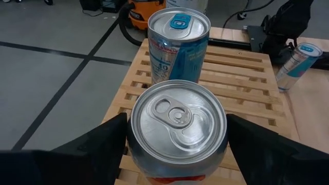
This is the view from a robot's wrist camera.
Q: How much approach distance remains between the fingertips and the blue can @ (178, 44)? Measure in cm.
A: 3.3 cm
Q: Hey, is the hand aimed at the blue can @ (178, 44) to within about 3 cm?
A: no
